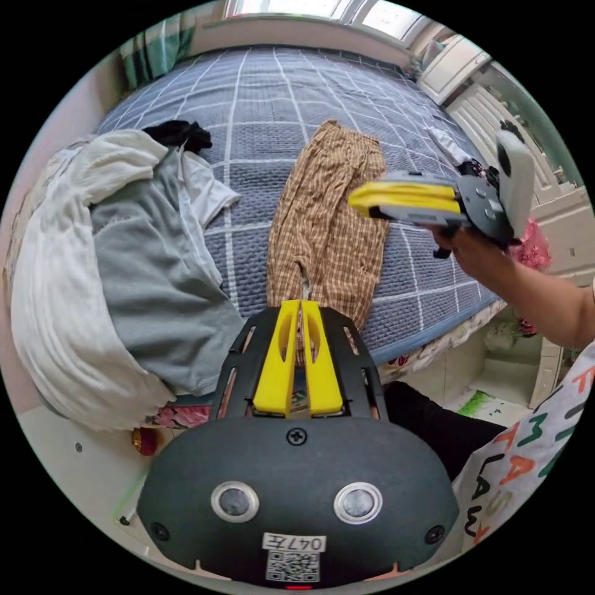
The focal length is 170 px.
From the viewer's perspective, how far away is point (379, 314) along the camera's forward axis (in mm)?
312

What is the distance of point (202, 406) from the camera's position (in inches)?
9.66

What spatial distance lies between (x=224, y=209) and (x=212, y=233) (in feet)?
0.163

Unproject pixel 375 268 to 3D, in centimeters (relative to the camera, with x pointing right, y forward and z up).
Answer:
(13.5, 28.9, 6.0)

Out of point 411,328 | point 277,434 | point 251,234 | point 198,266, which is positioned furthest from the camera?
point 411,328

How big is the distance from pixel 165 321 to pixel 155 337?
0.092 ft

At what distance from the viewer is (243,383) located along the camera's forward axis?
6.8 cm

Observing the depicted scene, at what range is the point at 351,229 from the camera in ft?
0.945

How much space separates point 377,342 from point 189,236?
1.244ft

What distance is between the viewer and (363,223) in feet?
0.960

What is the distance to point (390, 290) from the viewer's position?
32.2 cm

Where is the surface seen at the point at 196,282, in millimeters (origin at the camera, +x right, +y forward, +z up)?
(-149, 226, 28)

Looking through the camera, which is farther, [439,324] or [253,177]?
[439,324]

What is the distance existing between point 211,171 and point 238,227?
13.7 cm

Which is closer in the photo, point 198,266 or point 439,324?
point 198,266

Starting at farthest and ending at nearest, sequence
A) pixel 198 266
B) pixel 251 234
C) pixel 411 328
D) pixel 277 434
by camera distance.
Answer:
pixel 411 328 → pixel 251 234 → pixel 198 266 → pixel 277 434

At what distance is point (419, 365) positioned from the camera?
35.6 cm

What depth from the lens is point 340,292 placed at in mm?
273

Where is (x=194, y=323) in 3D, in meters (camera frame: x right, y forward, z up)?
(-0.156, 0.230, -0.031)

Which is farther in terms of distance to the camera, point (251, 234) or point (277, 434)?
point (251, 234)

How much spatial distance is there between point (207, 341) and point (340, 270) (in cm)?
23.8

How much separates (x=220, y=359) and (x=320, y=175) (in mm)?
382

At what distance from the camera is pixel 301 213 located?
0.279 metres
